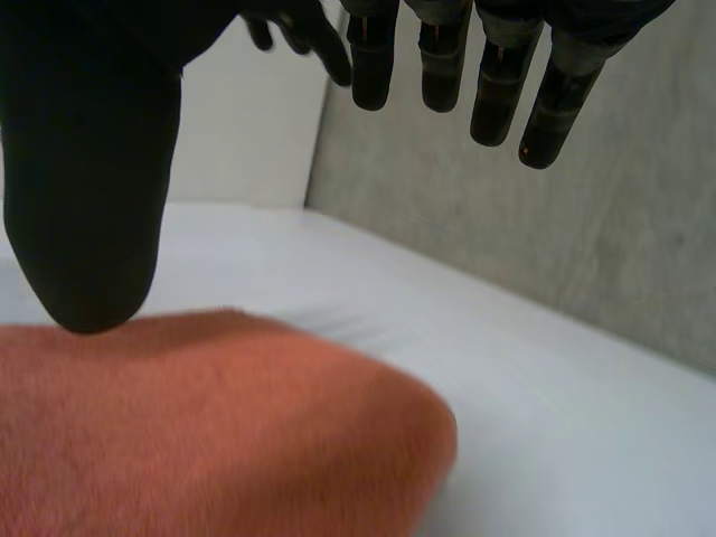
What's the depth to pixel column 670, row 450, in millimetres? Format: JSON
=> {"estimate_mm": 373}
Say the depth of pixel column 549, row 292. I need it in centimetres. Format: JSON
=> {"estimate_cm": 65.8}
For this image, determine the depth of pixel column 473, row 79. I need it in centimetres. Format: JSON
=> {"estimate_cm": 71.2}
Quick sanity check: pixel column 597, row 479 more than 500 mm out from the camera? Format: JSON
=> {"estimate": false}
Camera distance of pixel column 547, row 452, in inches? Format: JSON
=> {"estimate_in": 12.7}
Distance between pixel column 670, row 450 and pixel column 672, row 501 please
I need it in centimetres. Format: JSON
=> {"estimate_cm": 8.4}
